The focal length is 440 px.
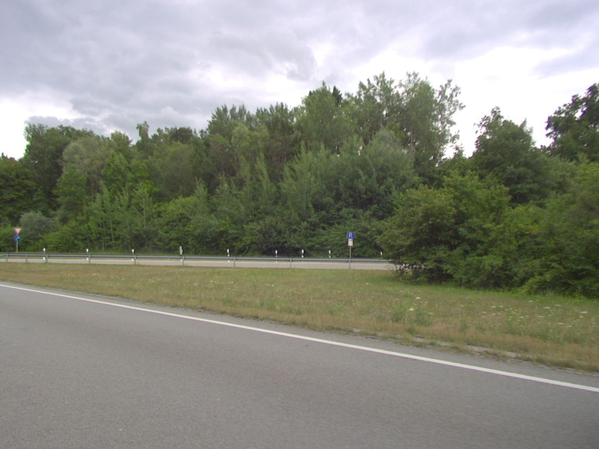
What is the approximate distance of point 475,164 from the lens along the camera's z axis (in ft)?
146

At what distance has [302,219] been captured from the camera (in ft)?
153

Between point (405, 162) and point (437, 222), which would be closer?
point (437, 222)

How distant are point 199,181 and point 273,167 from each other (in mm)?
14489

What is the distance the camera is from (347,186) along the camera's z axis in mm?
46857

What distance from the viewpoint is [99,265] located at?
35.1m

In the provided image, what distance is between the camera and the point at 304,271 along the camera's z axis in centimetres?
2915

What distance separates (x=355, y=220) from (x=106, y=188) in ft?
137

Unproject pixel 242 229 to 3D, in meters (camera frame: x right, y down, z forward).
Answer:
(-6.77, 0.53, 50.97)

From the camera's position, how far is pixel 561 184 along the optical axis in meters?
43.9

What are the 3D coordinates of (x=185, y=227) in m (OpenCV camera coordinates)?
(-14.34, 0.41, 53.99)

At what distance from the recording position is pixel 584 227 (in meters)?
18.0

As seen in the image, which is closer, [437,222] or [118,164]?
[437,222]

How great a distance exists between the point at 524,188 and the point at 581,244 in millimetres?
25490

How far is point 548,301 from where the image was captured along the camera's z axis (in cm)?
1415

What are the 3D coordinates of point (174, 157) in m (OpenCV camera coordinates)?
(-18.69, -9.67, 64.22)

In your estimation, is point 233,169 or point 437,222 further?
point 233,169

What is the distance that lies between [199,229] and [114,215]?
63.2 feet

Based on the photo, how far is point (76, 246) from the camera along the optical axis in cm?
6057

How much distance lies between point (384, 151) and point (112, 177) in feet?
146

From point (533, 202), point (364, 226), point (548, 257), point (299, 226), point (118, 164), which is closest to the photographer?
point (548, 257)

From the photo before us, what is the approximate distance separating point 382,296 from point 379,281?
590 centimetres

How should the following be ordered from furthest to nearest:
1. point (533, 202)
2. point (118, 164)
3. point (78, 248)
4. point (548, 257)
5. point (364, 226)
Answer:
point (118, 164) → point (78, 248) → point (364, 226) → point (533, 202) → point (548, 257)
